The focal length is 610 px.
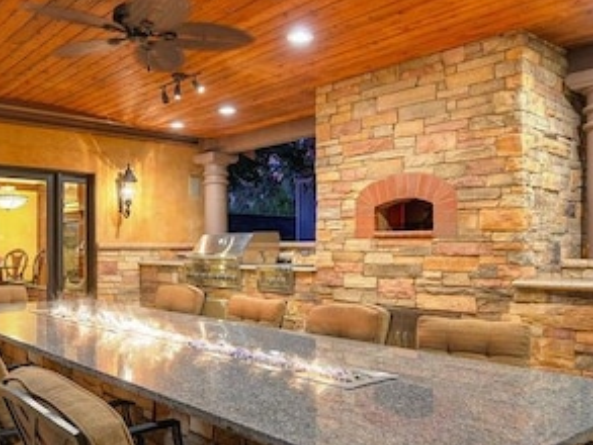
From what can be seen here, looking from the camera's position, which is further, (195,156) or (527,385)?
(195,156)

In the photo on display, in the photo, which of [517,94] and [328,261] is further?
[328,261]

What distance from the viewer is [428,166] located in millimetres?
5308

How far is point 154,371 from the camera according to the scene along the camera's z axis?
224 centimetres

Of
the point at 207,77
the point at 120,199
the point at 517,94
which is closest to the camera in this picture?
the point at 517,94

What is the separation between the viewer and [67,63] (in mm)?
5039

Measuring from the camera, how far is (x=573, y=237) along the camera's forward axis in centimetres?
539

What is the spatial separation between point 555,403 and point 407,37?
11.2ft

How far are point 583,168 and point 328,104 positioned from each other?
2.26 m

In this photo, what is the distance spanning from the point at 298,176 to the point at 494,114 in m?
8.94

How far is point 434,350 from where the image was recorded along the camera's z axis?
302 centimetres

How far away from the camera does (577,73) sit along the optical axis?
5223mm

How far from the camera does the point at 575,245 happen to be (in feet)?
17.8

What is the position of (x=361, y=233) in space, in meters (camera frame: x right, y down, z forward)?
(0.56, 0.11, 5.71)

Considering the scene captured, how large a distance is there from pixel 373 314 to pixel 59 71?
3683 millimetres

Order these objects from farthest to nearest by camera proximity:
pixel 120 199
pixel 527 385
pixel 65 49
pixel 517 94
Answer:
pixel 120 199 > pixel 517 94 > pixel 65 49 > pixel 527 385

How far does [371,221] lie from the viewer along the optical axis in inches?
222

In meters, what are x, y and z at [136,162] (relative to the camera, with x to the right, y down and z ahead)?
(-2.15, -0.79, 7.88)

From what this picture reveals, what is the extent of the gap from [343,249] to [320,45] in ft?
6.33

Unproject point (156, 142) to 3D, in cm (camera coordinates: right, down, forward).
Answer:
(-192, -109, 810)

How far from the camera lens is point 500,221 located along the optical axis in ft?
16.0

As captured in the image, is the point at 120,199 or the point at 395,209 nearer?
the point at 395,209

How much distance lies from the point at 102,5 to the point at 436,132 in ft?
9.39
